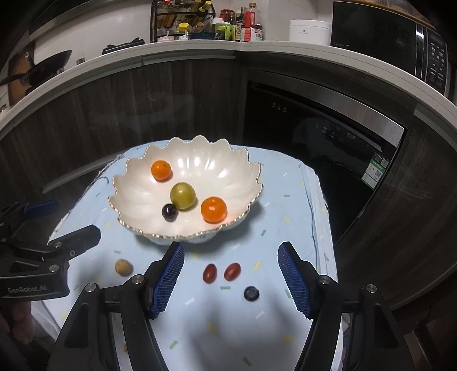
Of the scalloped white bowl and the dark fruit near [210, 273], the camera is closer to the dark fruit.
Looking through the camera, the blueberry near [168, 210] is about 29 centimetres away.
The green fruit near [183, 197] is roughly 5 centimetres across.
The green fruit near [183, 197] is at a depth of 30 centimetres.
